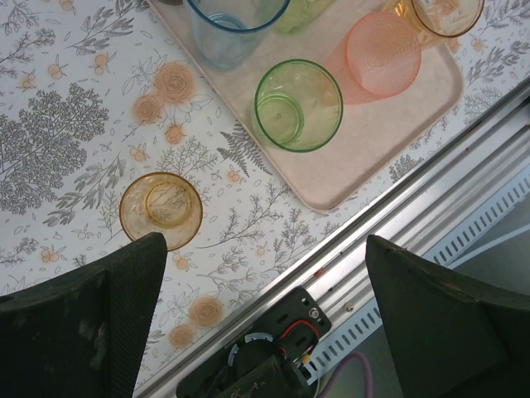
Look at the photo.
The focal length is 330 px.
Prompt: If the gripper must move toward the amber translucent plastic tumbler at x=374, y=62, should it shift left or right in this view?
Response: right

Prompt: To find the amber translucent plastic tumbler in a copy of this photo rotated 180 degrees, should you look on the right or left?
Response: left

